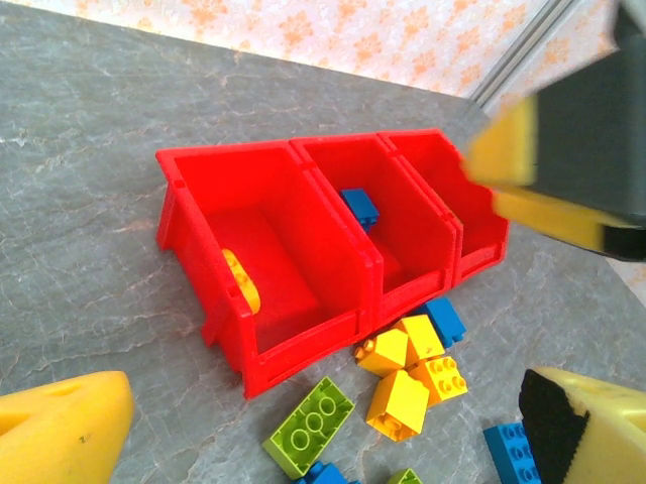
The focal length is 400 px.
Question: Sweeping your eyes left to right across the picture, which one do you see second, the green brick at (299, 441) or the orange-yellow brick at (440, 377)?
A: the green brick B: the orange-yellow brick
Answer: B

Question: If the orange-yellow brick at (440, 377) and the green brick at (299, 441) were accidentally swapped, on which side of the orange-yellow brick at (440, 377) would the green brick at (299, 441) then be, left or right?
A: right B: left
Answer: A

Question: If the camera faces along -z, as in OpenGL, which would have the larger z coordinate, the blue brick at (355, 197) or the green brick at (299, 441)?
A: the green brick B: the blue brick
Answer: A

Question: Using a heat-style depth colormap where near is light and far is dark, would the blue brick at (355, 197) or the green brick at (299, 441) be the darker patch? Choose the green brick at (299, 441) or the blue brick at (355, 197).
A: the green brick B: the blue brick
Answer: B

